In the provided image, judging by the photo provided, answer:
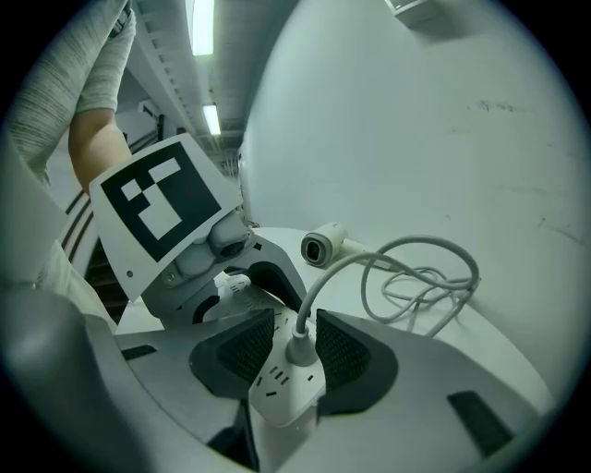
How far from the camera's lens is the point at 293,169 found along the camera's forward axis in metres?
0.67

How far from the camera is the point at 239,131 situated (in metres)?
2.40

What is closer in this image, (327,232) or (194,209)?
(194,209)

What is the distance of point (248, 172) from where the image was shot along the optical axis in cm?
208.3

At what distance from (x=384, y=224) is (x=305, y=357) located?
0.30 m

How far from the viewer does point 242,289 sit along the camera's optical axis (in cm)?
17.5

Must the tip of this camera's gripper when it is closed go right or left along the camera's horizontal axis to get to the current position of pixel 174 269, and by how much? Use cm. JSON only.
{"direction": "left", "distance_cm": 8.6}

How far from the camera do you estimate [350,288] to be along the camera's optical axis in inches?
8.51

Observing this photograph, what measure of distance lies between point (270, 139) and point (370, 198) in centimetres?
95.4

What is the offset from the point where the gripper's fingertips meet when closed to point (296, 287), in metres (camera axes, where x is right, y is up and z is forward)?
(0.008, -0.005, 0.045)

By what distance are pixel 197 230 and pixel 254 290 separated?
11.9 centimetres

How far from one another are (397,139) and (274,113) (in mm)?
909

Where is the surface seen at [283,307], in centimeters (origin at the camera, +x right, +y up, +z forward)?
(-1.4, -8.4, 15.4)

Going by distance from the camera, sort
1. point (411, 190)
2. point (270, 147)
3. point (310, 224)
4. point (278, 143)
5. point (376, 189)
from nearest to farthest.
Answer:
1. point (411, 190)
2. point (376, 189)
3. point (310, 224)
4. point (278, 143)
5. point (270, 147)

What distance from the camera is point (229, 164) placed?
3.48 meters

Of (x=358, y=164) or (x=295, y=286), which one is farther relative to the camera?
(x=358, y=164)

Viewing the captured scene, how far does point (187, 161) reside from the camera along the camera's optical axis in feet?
0.25

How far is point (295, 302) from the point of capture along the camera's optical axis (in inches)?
5.89

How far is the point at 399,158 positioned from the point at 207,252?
345mm

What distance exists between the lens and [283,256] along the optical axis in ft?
0.49

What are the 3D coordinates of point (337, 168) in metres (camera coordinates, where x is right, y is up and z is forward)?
(0.126, 0.206, 0.390)

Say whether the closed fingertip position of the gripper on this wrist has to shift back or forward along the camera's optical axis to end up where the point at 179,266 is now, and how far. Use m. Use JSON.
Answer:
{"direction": "back", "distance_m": 0.021}

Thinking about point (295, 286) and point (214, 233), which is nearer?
point (214, 233)

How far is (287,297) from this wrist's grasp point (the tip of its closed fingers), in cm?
5.0

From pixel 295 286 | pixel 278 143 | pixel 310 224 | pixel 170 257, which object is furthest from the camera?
pixel 278 143

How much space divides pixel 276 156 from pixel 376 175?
75.9 centimetres

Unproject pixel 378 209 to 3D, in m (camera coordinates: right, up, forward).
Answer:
(0.191, 0.063, 0.294)
